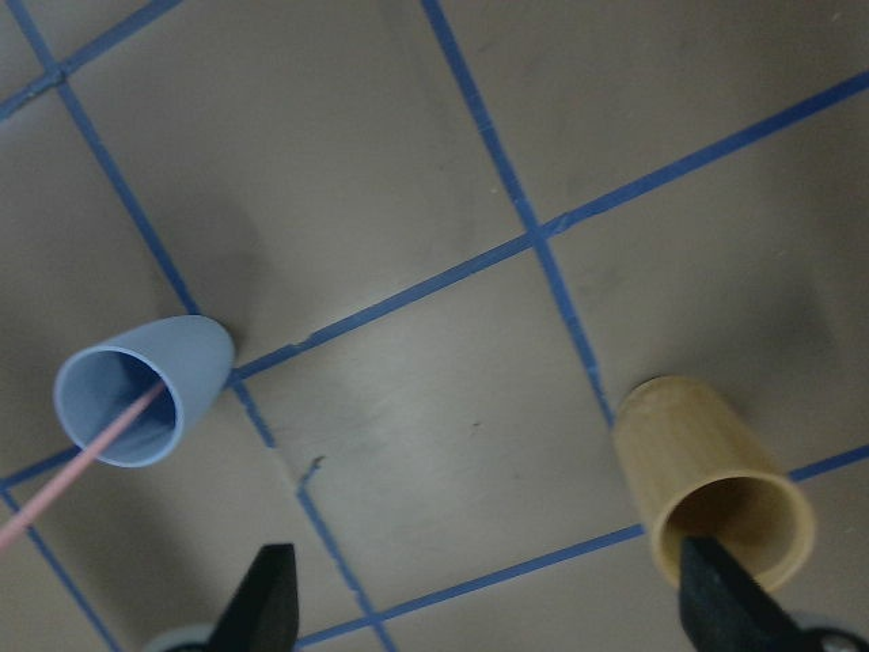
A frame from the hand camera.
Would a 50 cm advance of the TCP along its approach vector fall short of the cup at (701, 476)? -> nope
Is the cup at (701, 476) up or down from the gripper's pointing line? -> down
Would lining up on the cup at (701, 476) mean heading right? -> yep
